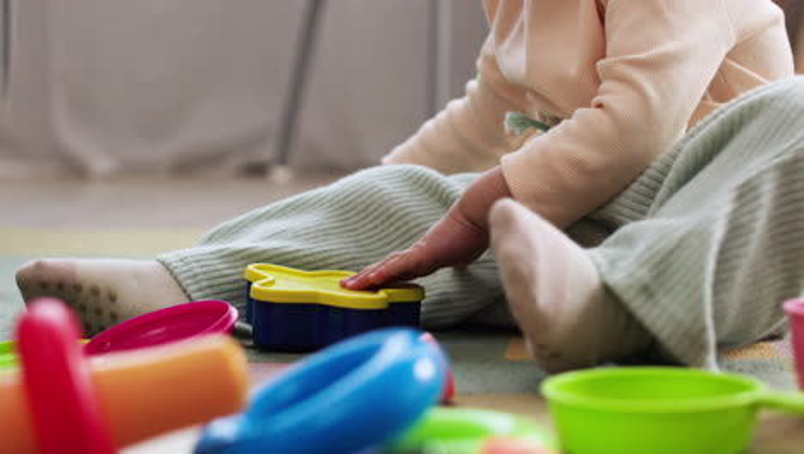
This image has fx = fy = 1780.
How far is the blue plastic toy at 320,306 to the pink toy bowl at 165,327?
roughly 0.092 metres

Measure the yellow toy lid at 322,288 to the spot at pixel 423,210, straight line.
roughly 0.127 metres

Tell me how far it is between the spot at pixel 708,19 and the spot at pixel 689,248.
roughly 0.197 metres

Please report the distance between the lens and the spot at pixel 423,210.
roughly 1.161 metres

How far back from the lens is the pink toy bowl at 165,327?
roughly 1.011 metres

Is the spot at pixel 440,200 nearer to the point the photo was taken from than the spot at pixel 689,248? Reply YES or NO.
NO

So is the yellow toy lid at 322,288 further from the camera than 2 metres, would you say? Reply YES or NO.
NO

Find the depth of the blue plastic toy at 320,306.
roughly 1.041 metres

